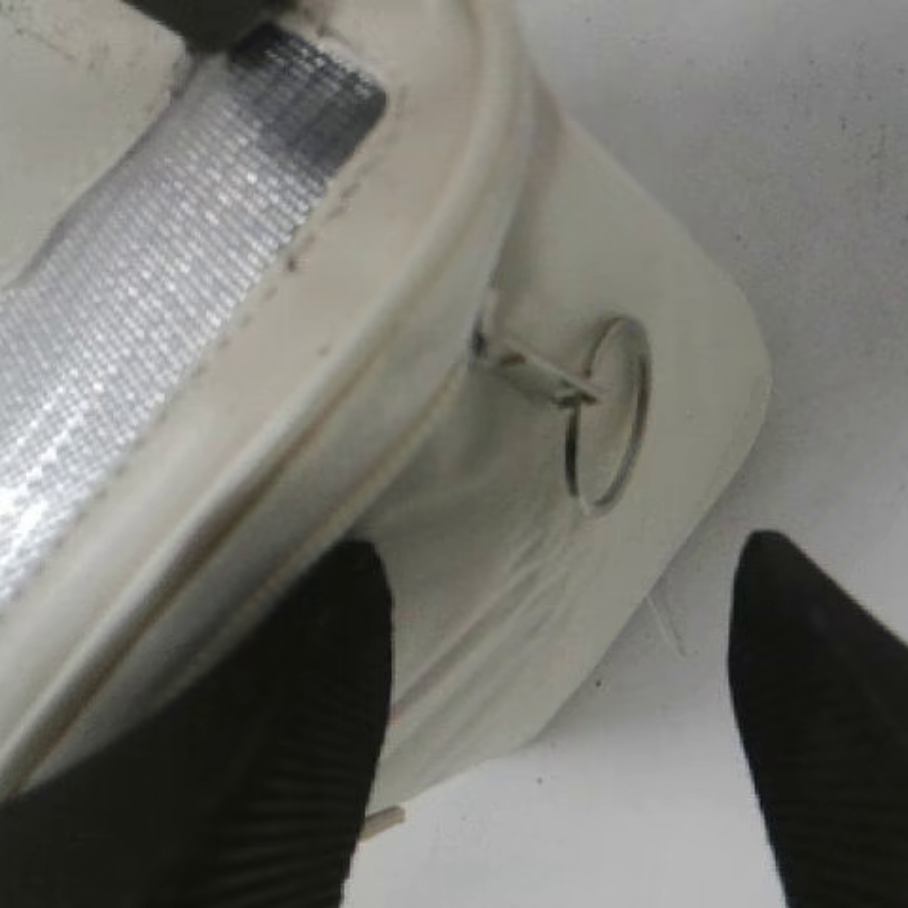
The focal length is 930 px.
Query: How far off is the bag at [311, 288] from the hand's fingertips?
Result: 5 centimetres
